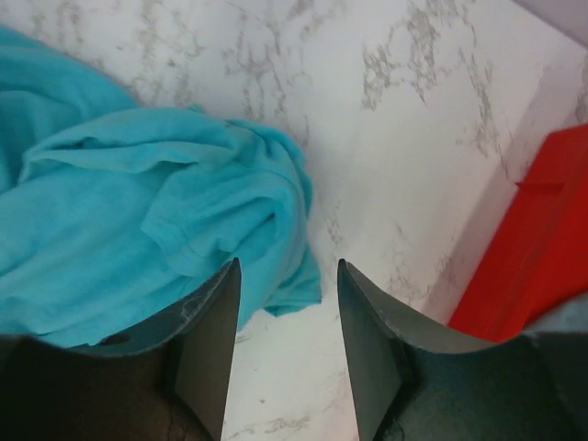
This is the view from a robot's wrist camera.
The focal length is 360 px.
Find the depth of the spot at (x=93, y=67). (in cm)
about 25.7 cm
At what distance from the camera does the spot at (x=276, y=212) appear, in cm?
about 22.7 cm
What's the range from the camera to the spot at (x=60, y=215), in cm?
about 23.3 cm
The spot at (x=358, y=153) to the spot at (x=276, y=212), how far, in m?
about 0.103 m
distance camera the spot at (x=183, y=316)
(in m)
about 0.089 m
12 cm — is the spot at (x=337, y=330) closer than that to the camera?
no
